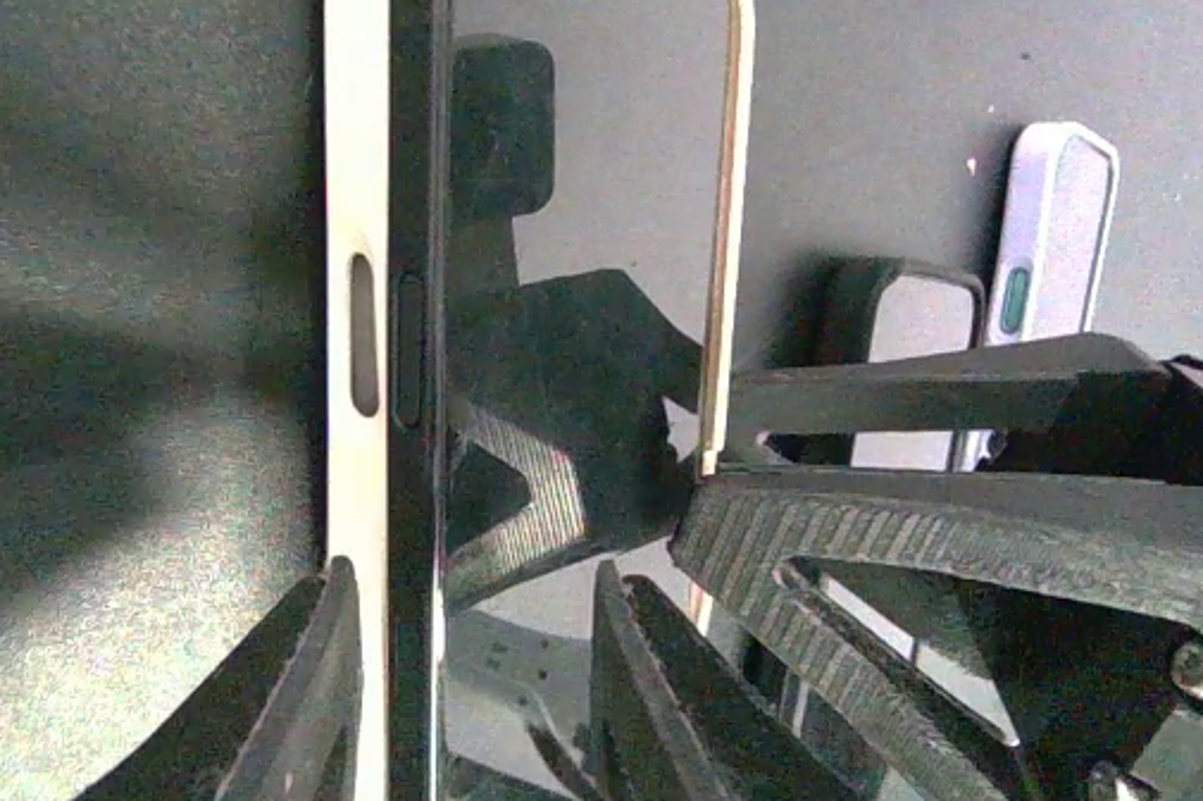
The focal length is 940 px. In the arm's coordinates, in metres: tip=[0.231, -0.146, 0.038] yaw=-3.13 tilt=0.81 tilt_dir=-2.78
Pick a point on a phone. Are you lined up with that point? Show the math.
Phone: pixel (539, 36)
Where the gripper would land if lowered vertically: (418, 594)
Error right in the picture ~ 0.020 m
Error up in the picture ~ 0.060 m
Picture right, in the arm's axes = (cos(yaw), sin(yaw)) = (cos(-3.13), sin(-3.13)) = (-1.000, -0.012)
Picture up, in the arm's axes = (-sin(yaw), cos(yaw)) = (0.012, -1.000)
Move = error right * picture right + error up * picture up = 0.020 * (-1.000, -0.012) + 0.060 * (0.012, -1.000) = (-0.019, -0.060) m
Target = tip + move = (0.231, -0.146) + (-0.019, -0.060) = (0.212, -0.206) m
Distance to move = sqrt((-0.019)**2 + (-0.060)**2) = 0.063 m
Lined up (within 0.02 m)? 0.063 >= 0.02, so no
